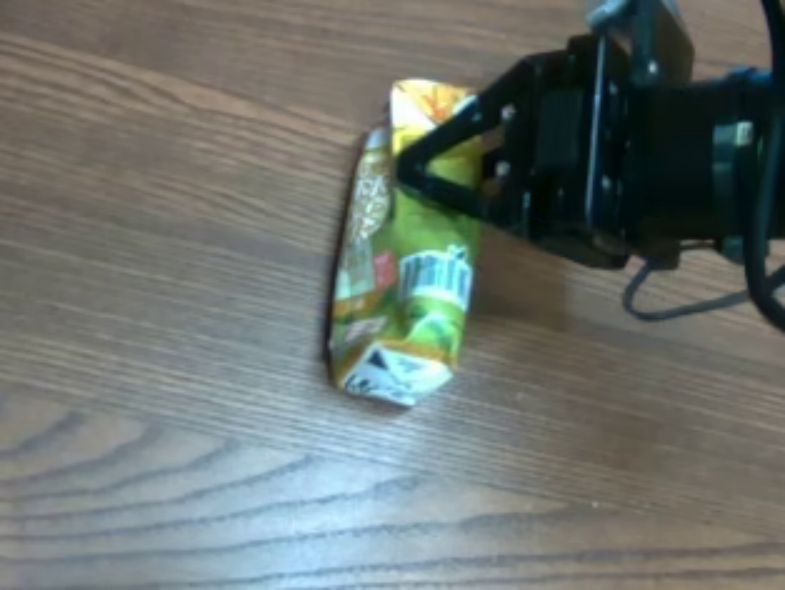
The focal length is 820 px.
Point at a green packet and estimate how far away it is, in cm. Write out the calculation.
Pixel: (411, 246)
Edge pixels: (345, 231), (476, 253)
Span in the image = sqrt((476 - 345)^2 + (253 - 231)^2) = 133 px
Real span: about 5.6 cm
Distance = focal length * real span / span in the image = 820 * 5.6 / 133 = 34.5 cm
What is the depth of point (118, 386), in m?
0.326
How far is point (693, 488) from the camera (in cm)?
38.4
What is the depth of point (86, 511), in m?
0.310
